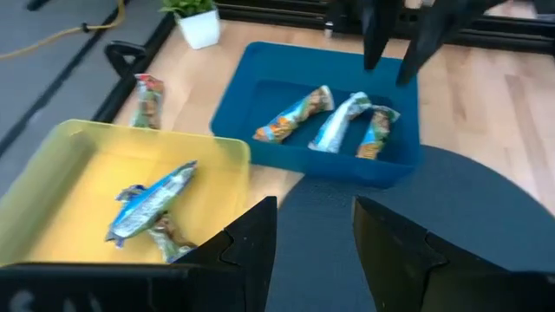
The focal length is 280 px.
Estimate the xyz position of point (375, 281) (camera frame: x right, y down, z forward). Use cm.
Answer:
(2.8, 3.6, 8.2)

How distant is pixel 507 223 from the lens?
1.126ft

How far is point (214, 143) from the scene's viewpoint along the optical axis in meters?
0.348

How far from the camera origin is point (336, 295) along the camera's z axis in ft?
1.002

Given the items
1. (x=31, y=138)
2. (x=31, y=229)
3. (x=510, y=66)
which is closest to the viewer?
(x=31, y=229)

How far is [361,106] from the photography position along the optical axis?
0.413 metres

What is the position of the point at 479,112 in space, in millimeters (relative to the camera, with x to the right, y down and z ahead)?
(316, -74, 438)

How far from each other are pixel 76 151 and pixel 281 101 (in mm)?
304

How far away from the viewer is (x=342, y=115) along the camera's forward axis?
400 mm

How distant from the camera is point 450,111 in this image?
440 millimetres

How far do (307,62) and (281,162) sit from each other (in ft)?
0.579

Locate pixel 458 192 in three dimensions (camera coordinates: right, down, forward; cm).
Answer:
(23.5, 4.5, 36.6)

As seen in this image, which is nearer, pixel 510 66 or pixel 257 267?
pixel 257 267

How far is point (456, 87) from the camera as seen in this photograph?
46.9cm

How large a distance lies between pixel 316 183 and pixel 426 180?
14.9cm

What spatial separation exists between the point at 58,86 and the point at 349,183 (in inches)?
80.32

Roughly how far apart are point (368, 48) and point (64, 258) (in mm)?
421

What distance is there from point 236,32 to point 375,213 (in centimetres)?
55.8

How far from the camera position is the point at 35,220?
337 millimetres

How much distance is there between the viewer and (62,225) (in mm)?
354

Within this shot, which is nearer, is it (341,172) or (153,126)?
(341,172)

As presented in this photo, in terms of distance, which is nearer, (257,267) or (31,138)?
(257,267)

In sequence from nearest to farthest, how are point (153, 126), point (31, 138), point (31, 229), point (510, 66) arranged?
point (31, 229), point (153, 126), point (510, 66), point (31, 138)
